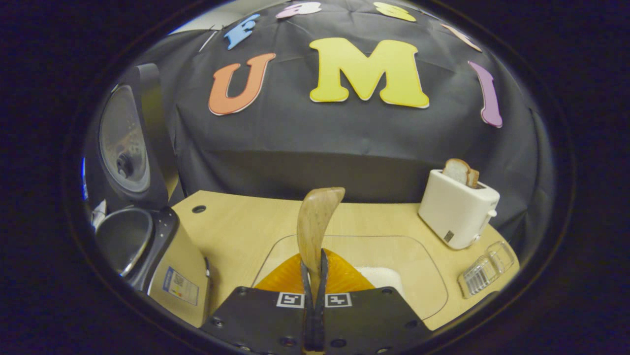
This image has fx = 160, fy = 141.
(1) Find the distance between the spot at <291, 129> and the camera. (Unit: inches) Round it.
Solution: 19 inches
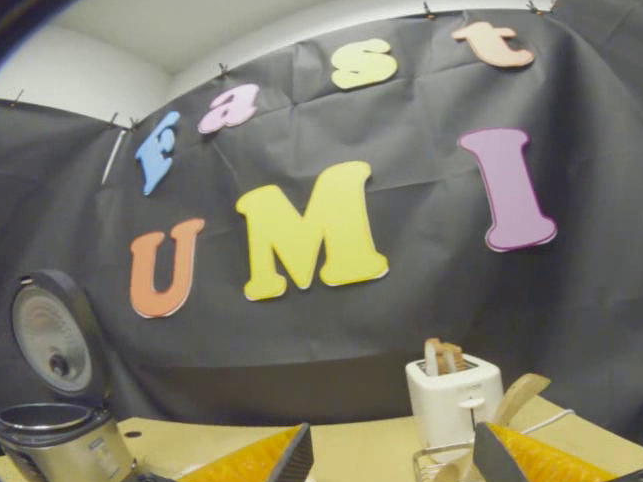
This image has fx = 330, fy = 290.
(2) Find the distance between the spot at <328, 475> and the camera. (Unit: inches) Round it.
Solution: 15 inches
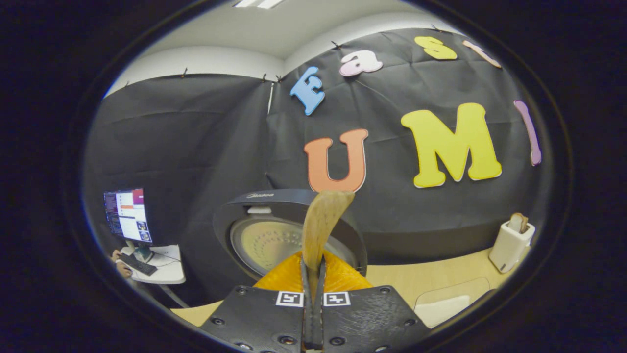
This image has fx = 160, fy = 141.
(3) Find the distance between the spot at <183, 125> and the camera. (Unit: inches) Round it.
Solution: 26 inches
